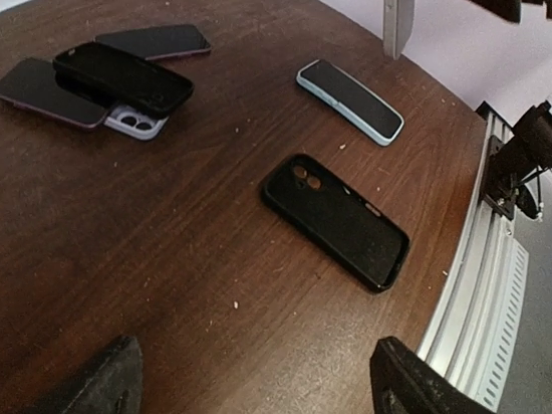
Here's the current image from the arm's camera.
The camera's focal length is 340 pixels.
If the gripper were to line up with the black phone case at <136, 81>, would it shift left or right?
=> Left.
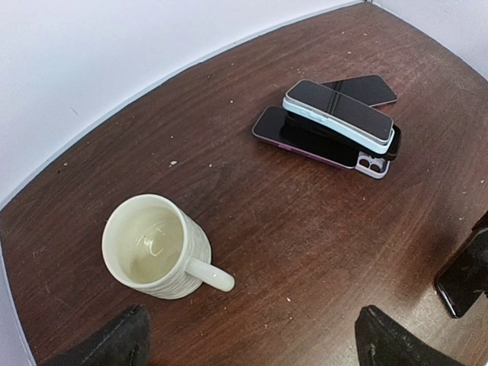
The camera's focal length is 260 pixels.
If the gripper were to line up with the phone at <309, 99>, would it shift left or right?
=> Right.
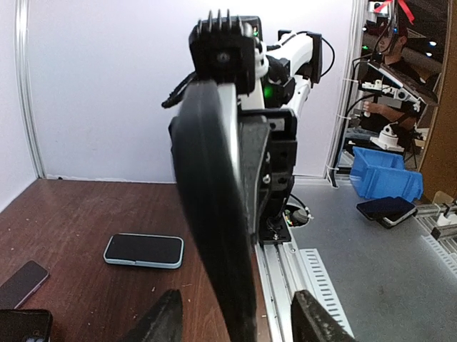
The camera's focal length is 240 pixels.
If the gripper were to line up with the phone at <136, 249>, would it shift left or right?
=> Left.
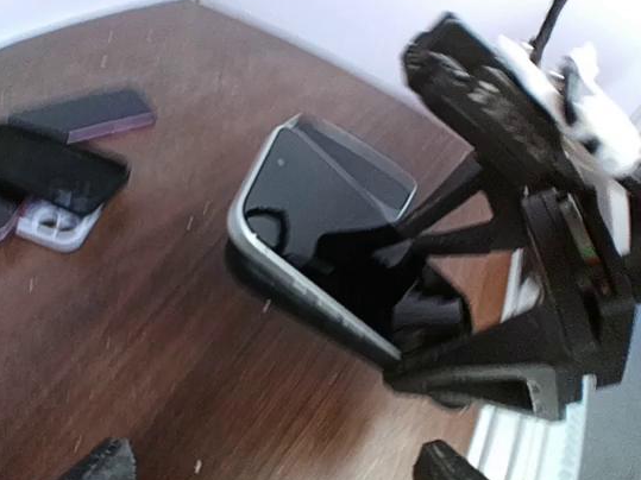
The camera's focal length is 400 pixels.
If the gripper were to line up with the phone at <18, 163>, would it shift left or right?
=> Left.
